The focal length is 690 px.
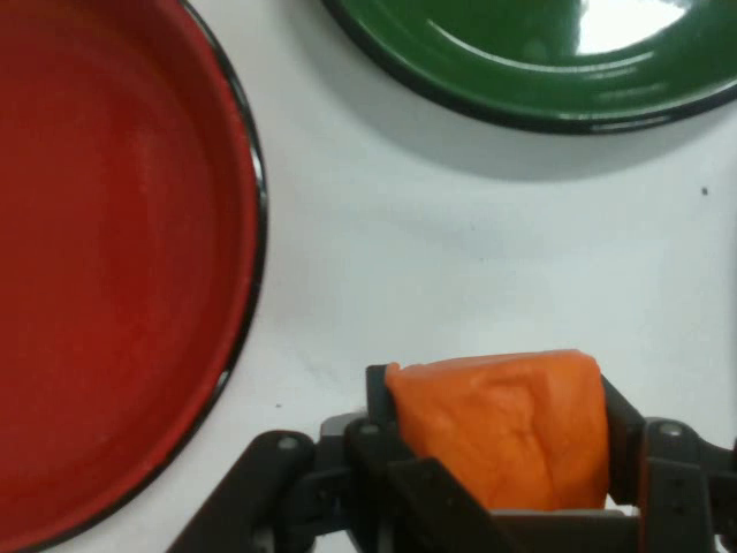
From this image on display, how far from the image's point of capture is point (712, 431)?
0.26m

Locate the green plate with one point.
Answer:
(541,69)

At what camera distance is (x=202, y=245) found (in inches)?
10.79

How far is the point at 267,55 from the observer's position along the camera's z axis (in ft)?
0.94

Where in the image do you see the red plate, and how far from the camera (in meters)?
(116, 254), 0.277 meters

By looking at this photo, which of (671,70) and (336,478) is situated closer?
(336,478)

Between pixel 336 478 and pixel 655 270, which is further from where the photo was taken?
pixel 655 270

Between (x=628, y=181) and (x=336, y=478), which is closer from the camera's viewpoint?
(x=336, y=478)

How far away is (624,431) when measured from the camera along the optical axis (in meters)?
0.14

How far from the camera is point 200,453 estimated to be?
27.6cm

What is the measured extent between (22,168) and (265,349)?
0.399ft

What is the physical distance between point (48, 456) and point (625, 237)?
0.783ft

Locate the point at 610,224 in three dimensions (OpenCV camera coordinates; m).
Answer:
(0.094, -0.020, 0.271)

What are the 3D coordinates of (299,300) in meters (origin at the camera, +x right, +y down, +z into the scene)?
(-0.028, 0.010, 0.277)

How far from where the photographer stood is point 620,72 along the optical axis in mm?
268

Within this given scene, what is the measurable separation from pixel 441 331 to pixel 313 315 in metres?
0.05

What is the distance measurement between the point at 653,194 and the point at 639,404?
8.1 centimetres

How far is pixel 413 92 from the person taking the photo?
0.852ft

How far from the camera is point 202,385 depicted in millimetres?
244
